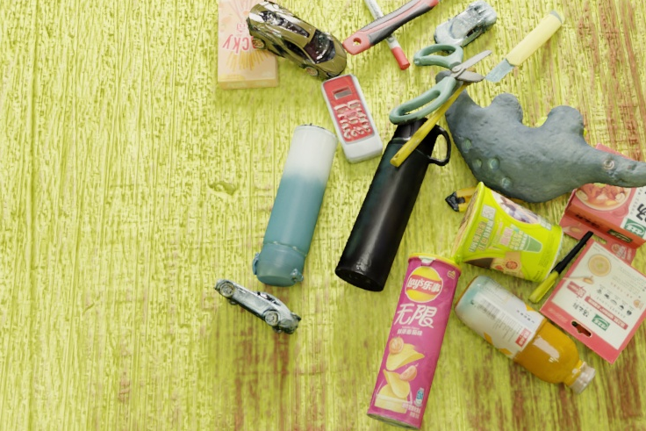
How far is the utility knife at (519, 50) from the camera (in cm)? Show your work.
Opposite edges: (492, 82), (560, 14)
Physical size across the view: about 13.9 cm
Size in the image = sqrt((560 - 492)^2 + (82 - 14)^2) = 96 px
Focal length: about 810 px
Depth = focal length * physical size / size in the image = 810 * 13.9 / 96 = 117.3 cm
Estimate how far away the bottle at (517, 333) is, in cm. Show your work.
Opposite edges: (464, 291), (591, 381)
Physical size across the view: about 19.6 cm
Size in the image = sqrt((591 - 464)^2 + (381 - 291)^2) = 156 px
Depth = focal length * physical size / size in the image = 810 * 19.6 / 156 = 101.8 cm
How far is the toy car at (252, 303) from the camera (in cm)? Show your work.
Opposite edges: (219, 279), (297, 327)
Physical size across the view: about 11.8 cm
Size in the image = sqrt((297 - 219)^2 + (327 - 279)^2) = 92 px
Depth = focal length * physical size / size in the image = 810 * 11.8 / 92 = 103.9 cm
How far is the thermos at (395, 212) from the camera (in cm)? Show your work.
Opposite edges: (437, 126), (354, 286)
Physical size across the view: about 24.0 cm
Size in the image = sqrt((437 - 354)^2 + (286 - 126)^2) = 180 px
Depth = focal length * physical size / size in the image = 810 * 24.0 / 180 = 108.0 cm
